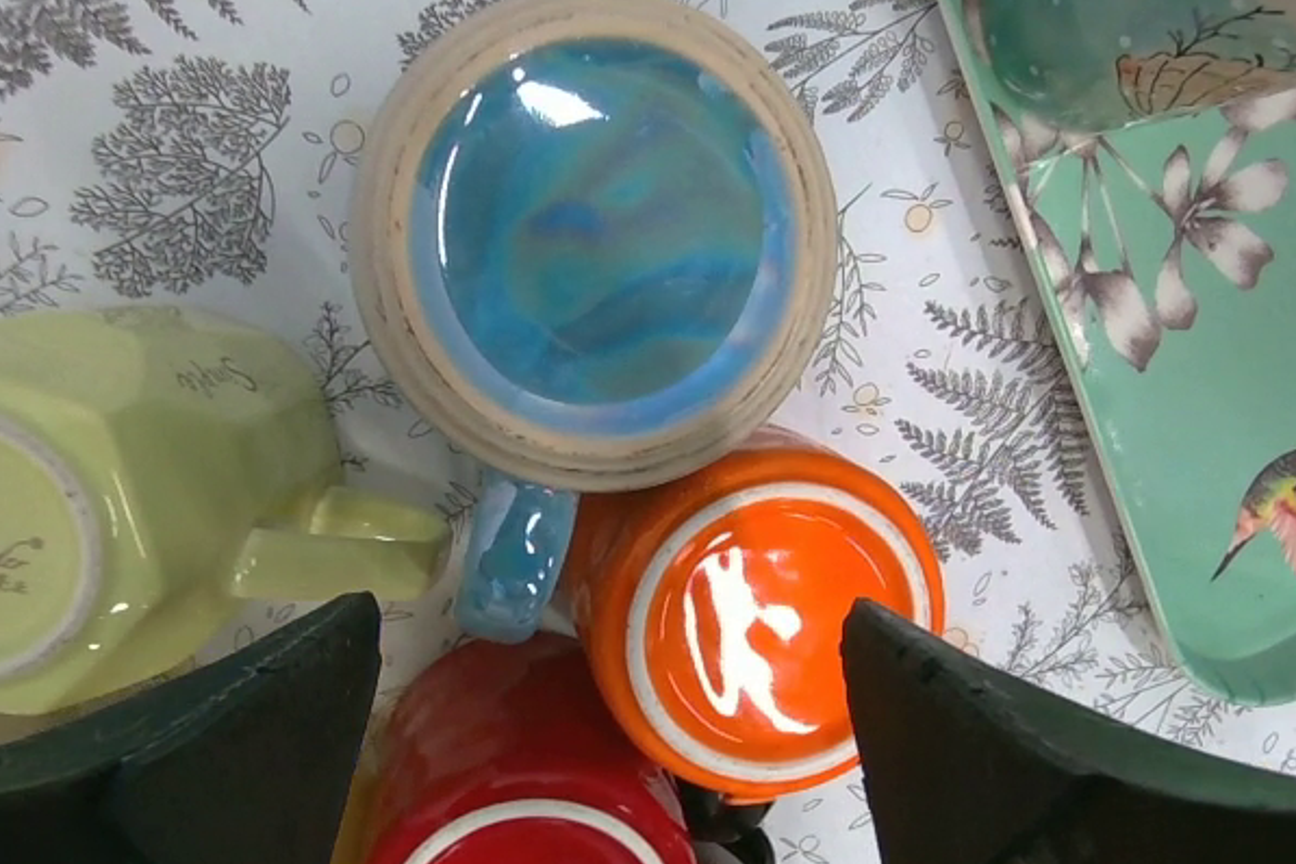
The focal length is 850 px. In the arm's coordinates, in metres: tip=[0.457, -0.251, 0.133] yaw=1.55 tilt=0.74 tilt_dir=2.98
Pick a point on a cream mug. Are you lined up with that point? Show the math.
Cream mug: at (131, 465)
Going straight down, the gripper lands at: (582, 567)
Gap right in the image ≈ -0.081 m
Gap up in the image ≈ 0.025 m
Image right, in the arm's axes = (cos(yaw), sin(yaw)) = (cos(1.55), sin(1.55)) = (0.021, 1.000)
Image up, in the arm's axes = (-sin(yaw), cos(yaw)) = (-1.000, 0.021)
Move = gap right × image right + gap up × image up = -0.081 × (0.021, 1.000) + 0.025 × (-1.000, 0.021) = (-0.027, -0.080) m
New position = tip + move = (0.457, -0.251) + (-0.027, -0.080) = (0.430, -0.331) m
Distance to move = √((-0.027)² + (-0.080)²) = 0.084 m
Lined up (within 0.02 m)? 0.084 ≥ 0.02, so no
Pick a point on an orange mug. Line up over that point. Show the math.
Orange mug: at (710, 585)
Going straight down, the gripper lands at: (582, 567)
Gap right in the image ≈ 0.027 m
Gap up in the image ≈ -0.001 m
Image right, in the arm's axes = (cos(yaw), sin(yaw)) = (cos(1.55), sin(1.55)) = (0.021, 1.000)
Image up, in the arm's axes = (-sin(yaw), cos(yaw)) = (-1.000, 0.021)
Move = gap right × image right + gap up × image up = 0.027 × (0.021, 1.000) + (-0.001) × (-1.000, 0.021) = (0.002, 0.027) m
New position = tip + move = (0.457, -0.251) + (0.002, 0.027) = (0.459, -0.224) m
Distance to move = √(0.002² + 0.027²) = 0.027 m
Already lined up (within 0.02 m)? 0.027 ≥ 0.02, so no
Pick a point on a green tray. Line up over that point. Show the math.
Green tray: at (1160, 226)
Going straight down, the gripper lands at: (582, 567)
Gap right in the image ≈ 0.188 m
Gap up in the image ≈ 0.094 m
Image right, in the arm's axes = (cos(yaw), sin(yaw)) = (cos(1.55), sin(1.55)) = (0.021, 1.000)
Image up, in the arm's axes = (-sin(yaw), cos(yaw)) = (-1.000, 0.021)
Move = gap right × image right + gap up × image up = 0.188 × (0.021, 1.000) + 0.094 × (-1.000, 0.021) = (-0.090, 0.190) m
New position = tip + move = (0.457, -0.251) + (-0.090, 0.190) = (0.367, -0.061) m
Distance to move = √((-0.090)² + 0.190²) = 0.210 m
Already lined up (within 0.02 m)? 0.210 ≥ 0.02, so no
